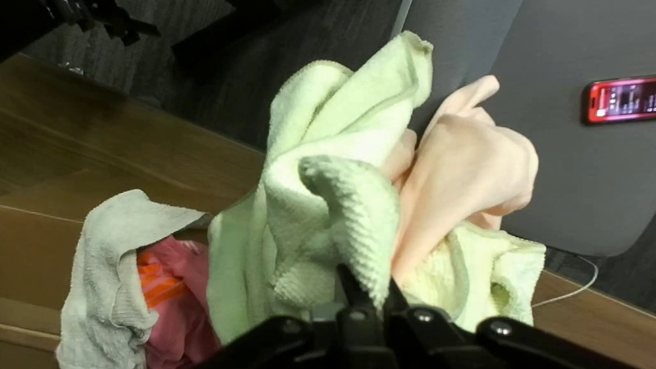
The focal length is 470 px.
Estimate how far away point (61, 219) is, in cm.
61.0
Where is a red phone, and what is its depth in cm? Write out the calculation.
Pixel: (630, 98)
Edges: (630, 79), (634, 121)
Apparent span = sqrt((634 - 630)**2 + (121 - 79)**2) = 42 px
Physical span ~ 7.5 cm
Depth = focal length * physical span / apparent span = 470 * 7.5 / 42 = 83.9 cm
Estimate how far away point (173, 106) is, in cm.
155.1
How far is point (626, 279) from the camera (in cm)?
149.2
